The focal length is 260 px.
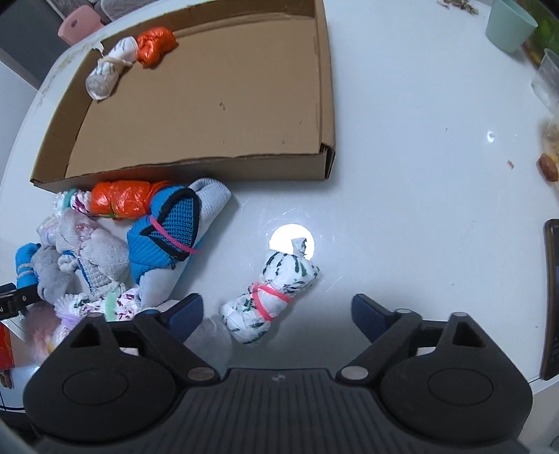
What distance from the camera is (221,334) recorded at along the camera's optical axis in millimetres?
143

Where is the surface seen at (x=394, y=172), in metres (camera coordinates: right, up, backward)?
(0.072, 0.043, -0.148)

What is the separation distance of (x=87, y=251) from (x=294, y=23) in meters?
0.26

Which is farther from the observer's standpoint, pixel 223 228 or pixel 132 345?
pixel 223 228

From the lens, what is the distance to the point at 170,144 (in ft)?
0.57

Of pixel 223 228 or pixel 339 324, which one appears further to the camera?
pixel 223 228

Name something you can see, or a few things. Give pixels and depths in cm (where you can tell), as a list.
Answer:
- orange roll [123,198]: 14.9 cm
- pink band [273,292]
- shallow cardboard tray [209,104]: 17.5 cm
- green cup [509,24]
- blue mesh roll [165,236]
- dark phone [551,297]

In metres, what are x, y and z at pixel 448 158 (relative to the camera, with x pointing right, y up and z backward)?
(0.115, 0.057, -0.144)

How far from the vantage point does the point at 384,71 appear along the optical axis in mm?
164

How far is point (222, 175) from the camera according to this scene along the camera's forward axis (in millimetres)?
153

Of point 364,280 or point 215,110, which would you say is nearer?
point 364,280

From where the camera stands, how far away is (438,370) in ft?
0.17

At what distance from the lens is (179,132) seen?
0.17 m

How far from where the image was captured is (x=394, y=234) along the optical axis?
14.1cm

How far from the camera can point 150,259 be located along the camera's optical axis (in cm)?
13.3

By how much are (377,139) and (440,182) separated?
0.05 metres

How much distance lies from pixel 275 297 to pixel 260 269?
0.02 m

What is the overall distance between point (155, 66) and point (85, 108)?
9.6 centimetres
